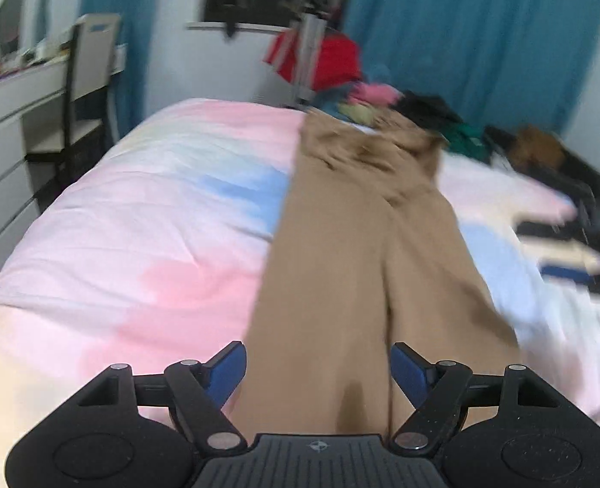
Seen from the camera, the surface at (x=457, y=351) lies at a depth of 9.7 in.
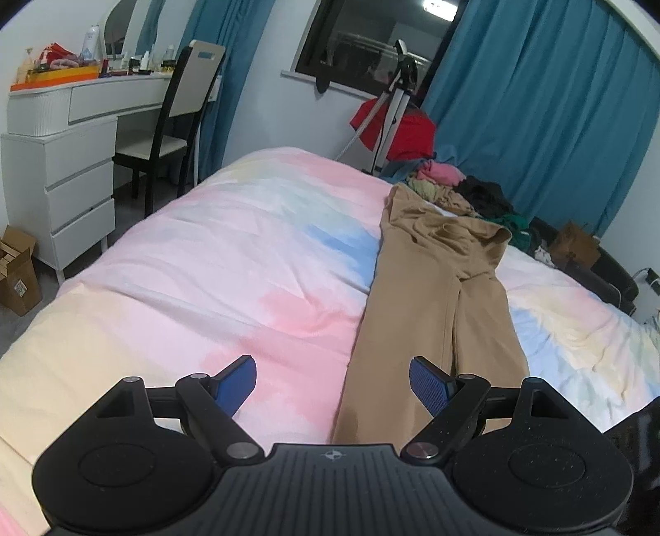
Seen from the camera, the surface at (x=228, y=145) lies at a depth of 67.0 in.
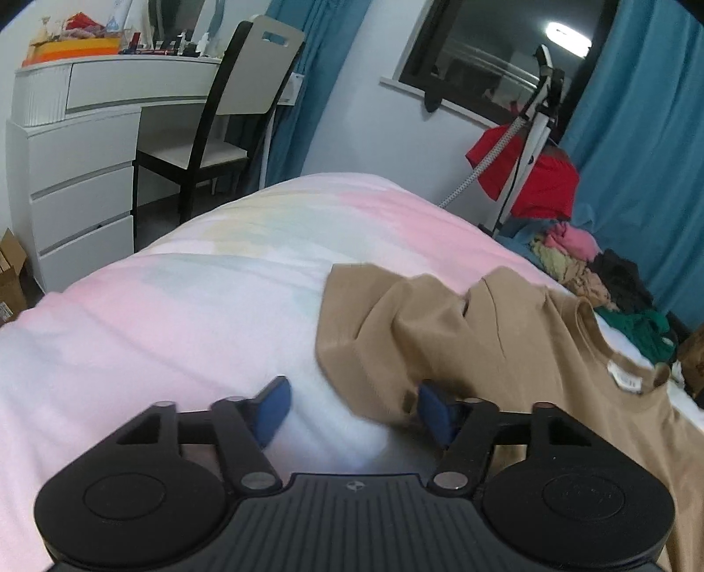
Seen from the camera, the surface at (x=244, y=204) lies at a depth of 11.1 in.
